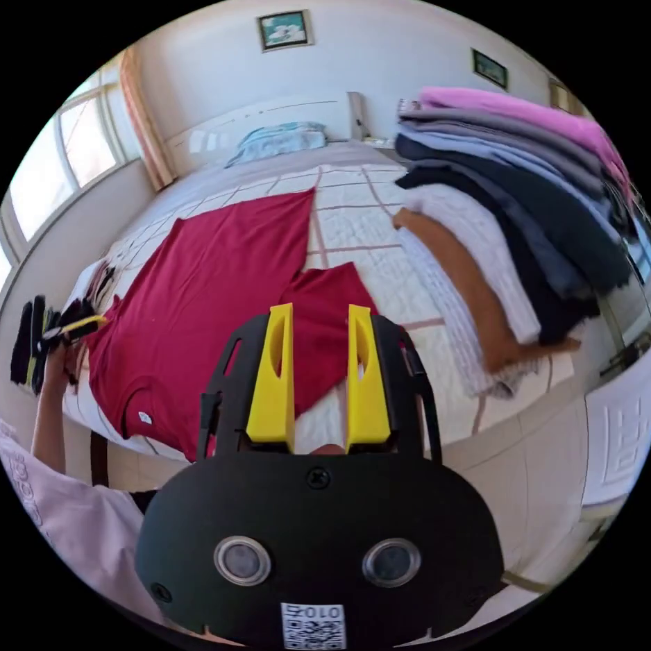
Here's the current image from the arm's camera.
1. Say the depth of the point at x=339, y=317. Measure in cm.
About 29.0 cm from the camera.
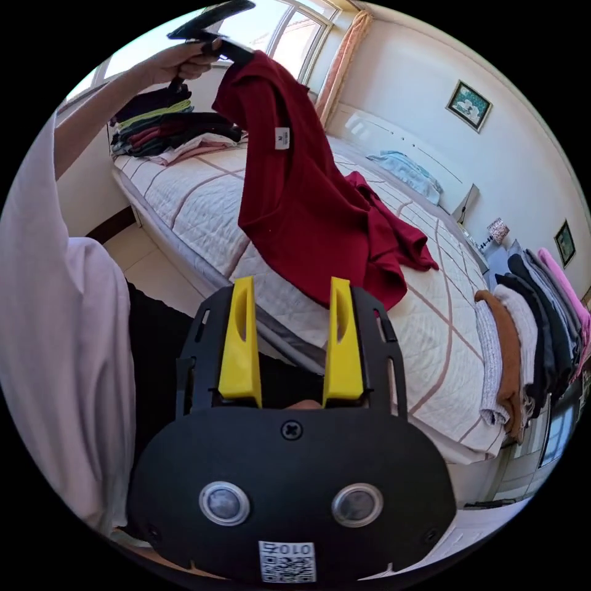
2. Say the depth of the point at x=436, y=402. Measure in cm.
About 21.5 cm from the camera.
